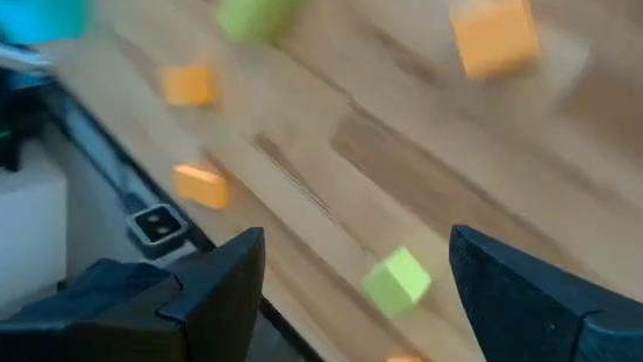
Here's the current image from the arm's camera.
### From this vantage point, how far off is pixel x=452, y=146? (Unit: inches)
8.9 inches

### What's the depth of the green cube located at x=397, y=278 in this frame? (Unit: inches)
9.7 inches

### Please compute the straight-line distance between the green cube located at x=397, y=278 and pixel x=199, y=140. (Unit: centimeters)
23.0 centimeters

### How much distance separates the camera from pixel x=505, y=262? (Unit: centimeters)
7.9 centimeters

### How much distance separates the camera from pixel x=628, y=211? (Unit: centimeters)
18.6 centimeters

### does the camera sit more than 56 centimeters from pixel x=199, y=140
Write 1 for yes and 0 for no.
0

